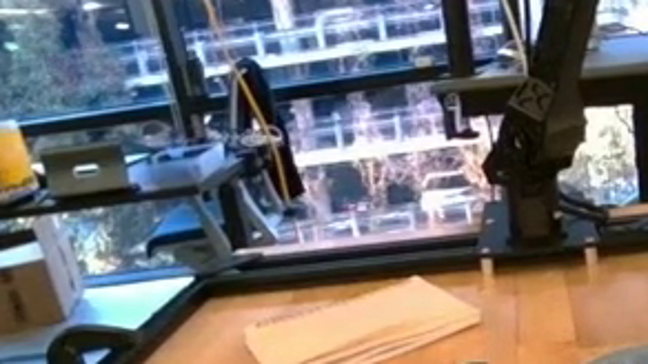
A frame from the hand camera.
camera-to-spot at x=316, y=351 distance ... 637 millimeters
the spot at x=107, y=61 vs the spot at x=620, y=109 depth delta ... 2355 millimeters
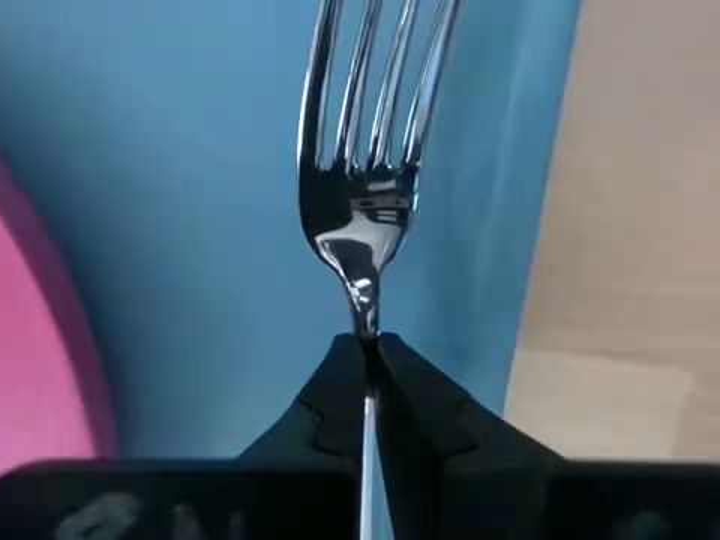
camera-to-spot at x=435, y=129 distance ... 111 millimeters
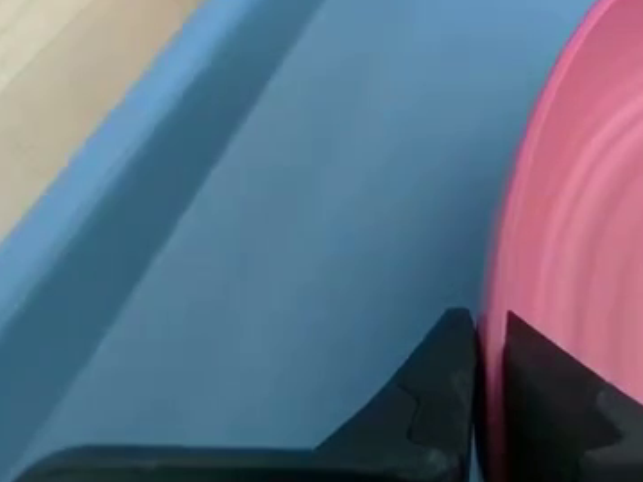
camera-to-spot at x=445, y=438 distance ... 60 millimeters
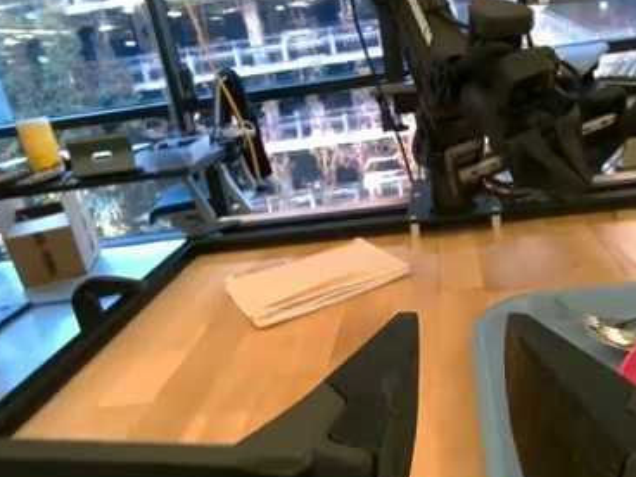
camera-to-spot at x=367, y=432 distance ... 61 millimeters
